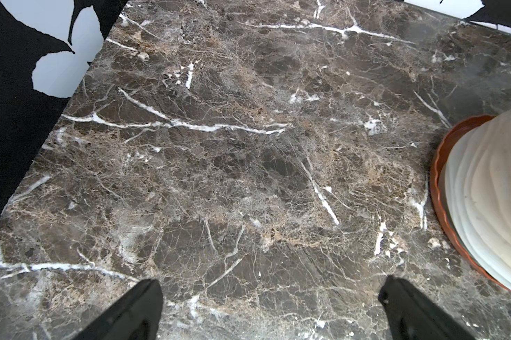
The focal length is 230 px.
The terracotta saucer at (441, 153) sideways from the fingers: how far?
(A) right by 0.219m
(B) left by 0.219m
A
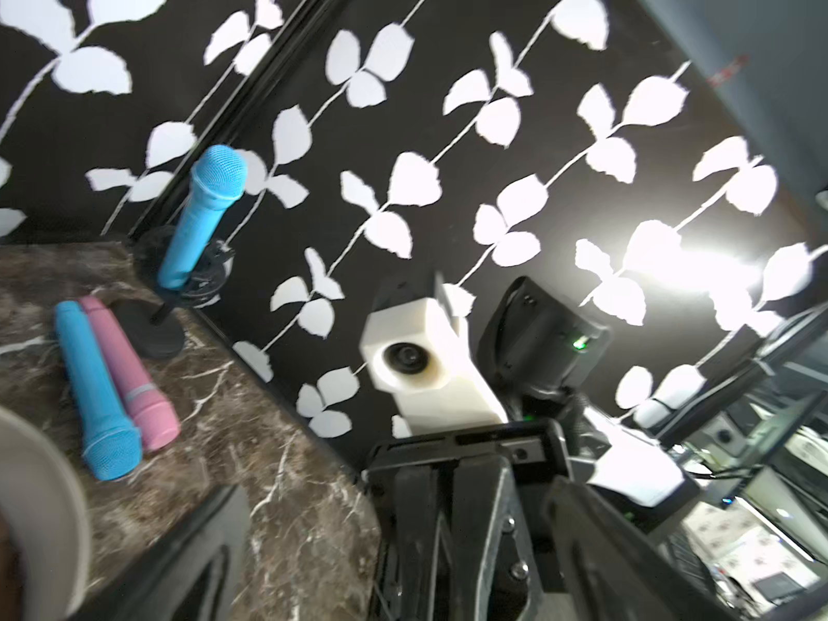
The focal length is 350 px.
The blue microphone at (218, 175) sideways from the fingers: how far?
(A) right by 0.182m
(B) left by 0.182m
B
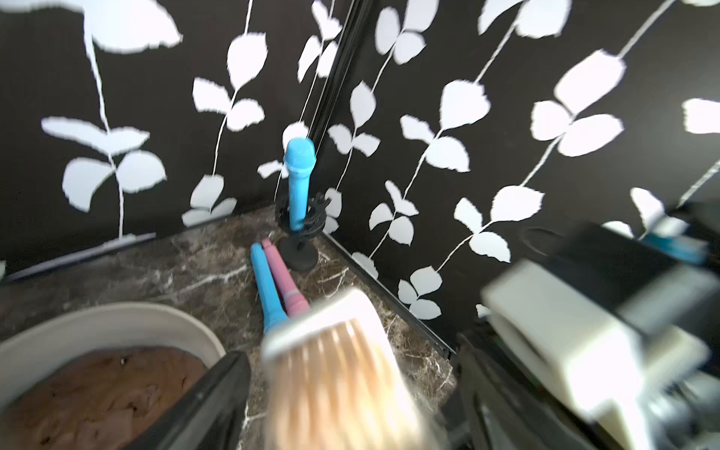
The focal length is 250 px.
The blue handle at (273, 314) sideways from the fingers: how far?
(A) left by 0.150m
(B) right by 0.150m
A
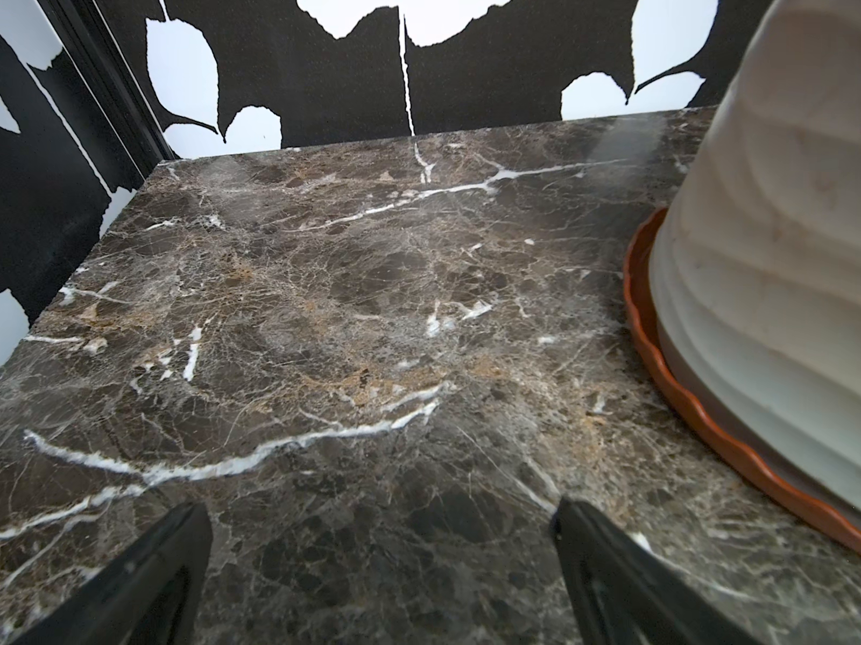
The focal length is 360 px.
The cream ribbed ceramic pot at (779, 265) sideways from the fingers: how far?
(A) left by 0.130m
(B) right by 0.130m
B
